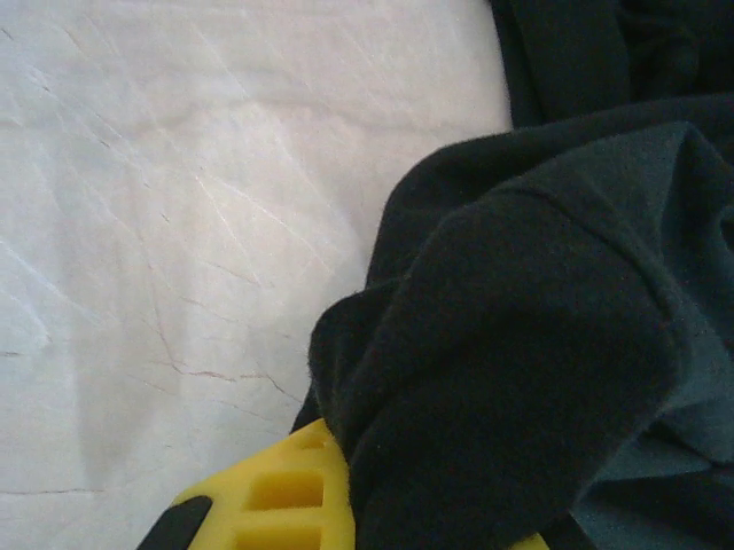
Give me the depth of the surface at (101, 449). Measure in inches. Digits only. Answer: 6.5
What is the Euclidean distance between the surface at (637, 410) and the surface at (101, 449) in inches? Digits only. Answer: 6.9
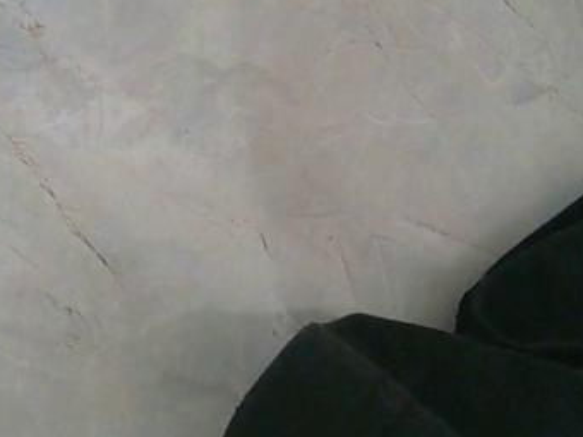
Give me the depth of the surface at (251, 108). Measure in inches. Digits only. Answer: 6.9
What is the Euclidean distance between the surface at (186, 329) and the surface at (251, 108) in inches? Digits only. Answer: 2.3
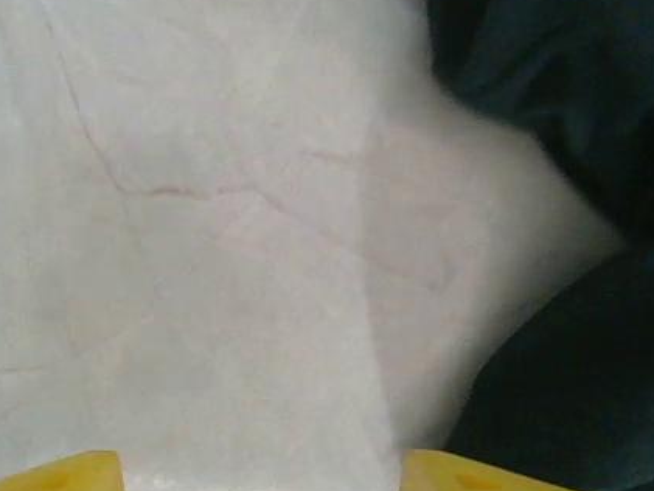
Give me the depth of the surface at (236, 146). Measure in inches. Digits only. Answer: 6.2
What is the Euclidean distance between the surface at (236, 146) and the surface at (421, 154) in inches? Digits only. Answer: 2.0
